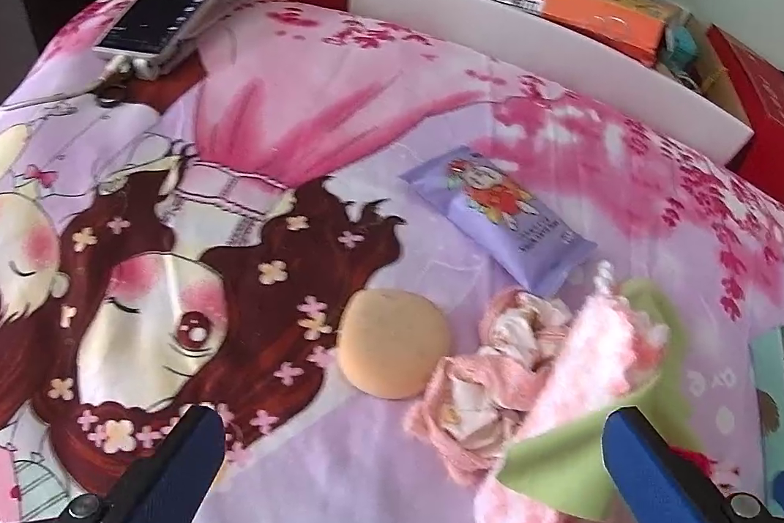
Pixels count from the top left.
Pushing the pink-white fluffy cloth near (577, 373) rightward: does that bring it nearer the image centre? no
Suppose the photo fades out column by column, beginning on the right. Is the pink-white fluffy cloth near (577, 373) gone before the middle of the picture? yes
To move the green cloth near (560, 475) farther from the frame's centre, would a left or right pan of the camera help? left
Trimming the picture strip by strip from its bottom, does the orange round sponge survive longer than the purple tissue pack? no
